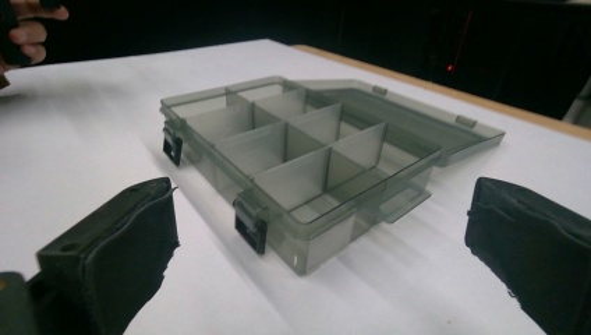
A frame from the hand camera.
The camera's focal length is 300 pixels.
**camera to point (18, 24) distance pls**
about 32.7 cm

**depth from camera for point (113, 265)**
about 6.1 cm

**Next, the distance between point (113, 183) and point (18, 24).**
about 25.0 cm

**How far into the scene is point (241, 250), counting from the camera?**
about 18.2 cm

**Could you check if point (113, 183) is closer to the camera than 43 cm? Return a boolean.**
true

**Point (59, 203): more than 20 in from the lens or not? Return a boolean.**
false

